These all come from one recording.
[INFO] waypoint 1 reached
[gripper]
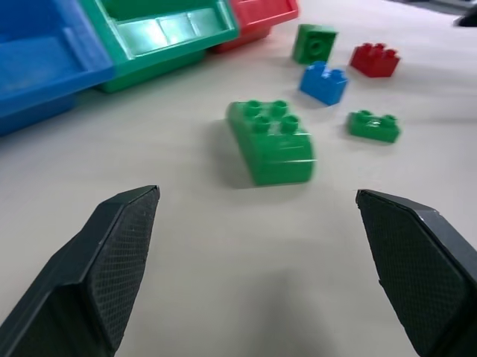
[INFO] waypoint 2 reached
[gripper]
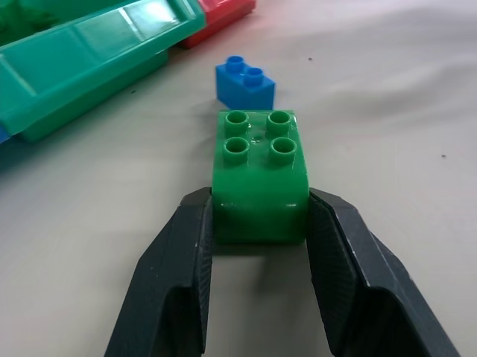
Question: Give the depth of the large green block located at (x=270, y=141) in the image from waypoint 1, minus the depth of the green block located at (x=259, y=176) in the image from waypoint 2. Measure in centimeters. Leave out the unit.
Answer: 5.0

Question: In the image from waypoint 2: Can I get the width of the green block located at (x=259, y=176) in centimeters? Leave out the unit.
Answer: 3.2

